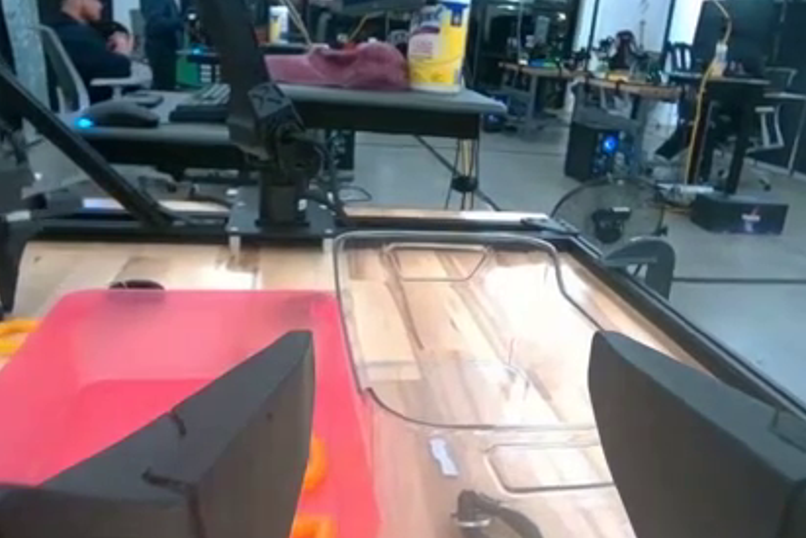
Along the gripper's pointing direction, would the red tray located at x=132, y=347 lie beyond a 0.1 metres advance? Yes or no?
Yes
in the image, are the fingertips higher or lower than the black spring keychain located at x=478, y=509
Higher
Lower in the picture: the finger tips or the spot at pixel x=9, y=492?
The spot at pixel x=9, y=492
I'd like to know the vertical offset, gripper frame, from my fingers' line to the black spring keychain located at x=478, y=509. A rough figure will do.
Down 0.21 metres
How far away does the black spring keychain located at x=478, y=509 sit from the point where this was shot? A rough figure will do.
Approximately 0.36 metres
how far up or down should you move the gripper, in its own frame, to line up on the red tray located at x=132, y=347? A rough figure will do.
Down 0.16 metres
